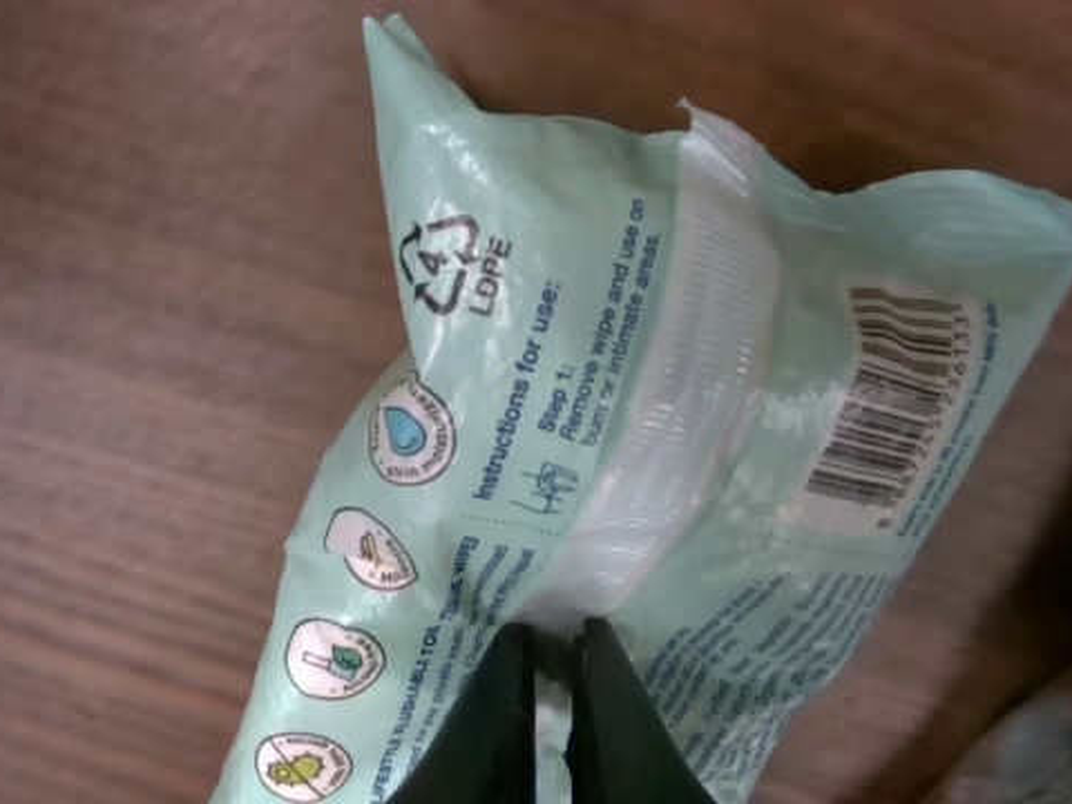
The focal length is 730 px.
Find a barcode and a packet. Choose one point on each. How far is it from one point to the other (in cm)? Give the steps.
Barcode: at (912, 327), depth: about 8.1 cm
Packet: at (655, 447), depth: about 8.3 cm
Offset in the image plane: about 3.2 cm
Depth offset = 8.3 - 8.1 = 0.2 cm
Total distance = sqrt(offset in the image plane^2 + depth offset^2) = sqrt(3.2^2 + 0.2^2) = 3.2 cm
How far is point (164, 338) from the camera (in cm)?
10.3
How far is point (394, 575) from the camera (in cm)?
8.8
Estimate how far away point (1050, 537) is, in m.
0.112
